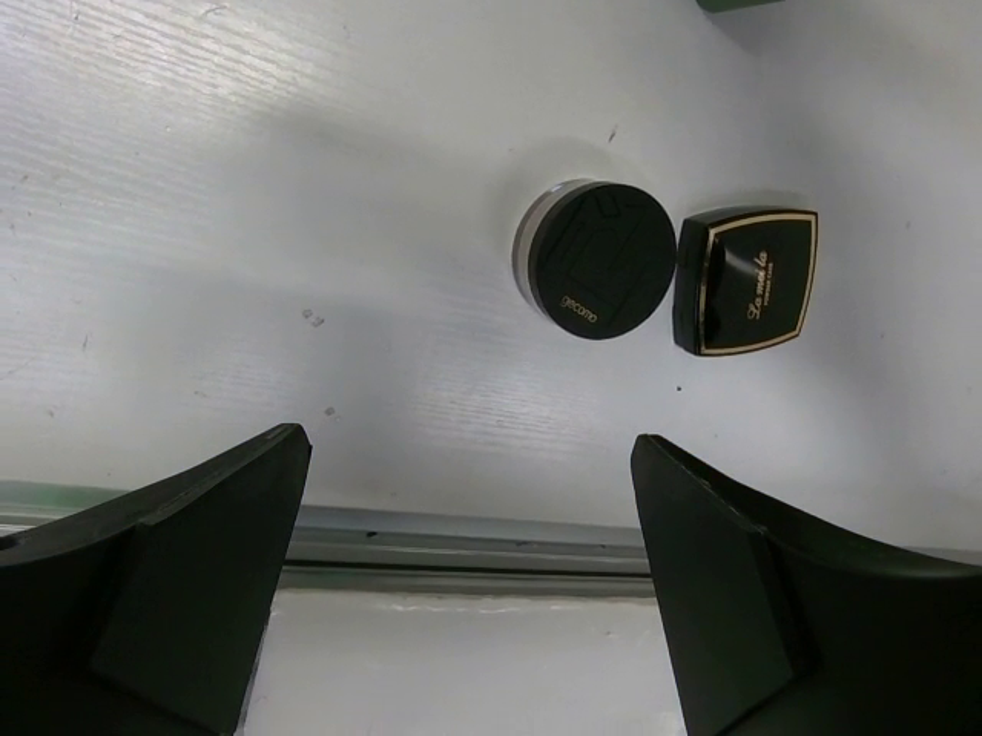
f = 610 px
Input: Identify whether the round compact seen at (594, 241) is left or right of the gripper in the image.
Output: right
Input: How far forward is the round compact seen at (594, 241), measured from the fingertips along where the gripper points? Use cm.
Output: 10.3
